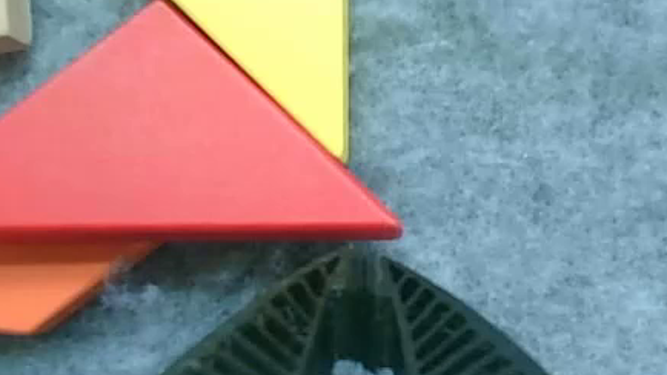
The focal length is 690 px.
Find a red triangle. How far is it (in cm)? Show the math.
Location: (151, 139)
Opposite edges: (149, 6), (150, 237)
Size in pixels = √((150 - 149)² + (237 - 6)²) = 231 px
Real size ≈ 4.5 cm
Depth = focal length · real size / size in pixels = 690 · 4.5 / 231 = 13.4 cm
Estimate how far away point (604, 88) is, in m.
0.14
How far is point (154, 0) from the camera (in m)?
0.14
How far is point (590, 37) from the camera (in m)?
0.14
